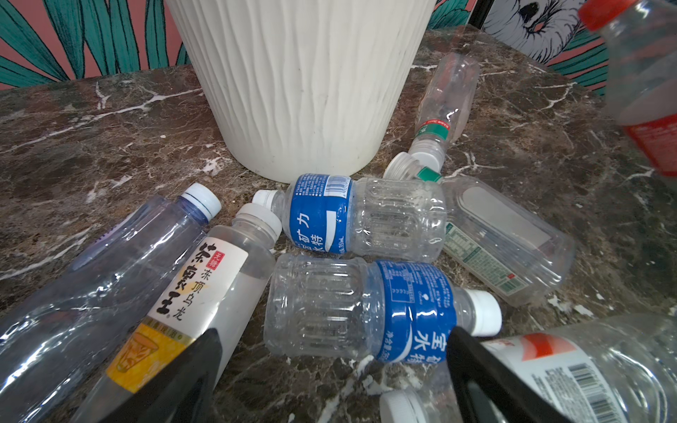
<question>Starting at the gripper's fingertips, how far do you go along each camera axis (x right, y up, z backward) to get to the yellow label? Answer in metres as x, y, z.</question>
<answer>(-0.094, -0.020, -0.035)</answer>
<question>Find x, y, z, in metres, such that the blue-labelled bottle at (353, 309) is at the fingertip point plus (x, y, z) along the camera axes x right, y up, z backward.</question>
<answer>(0.014, -0.010, -0.052)</answer>
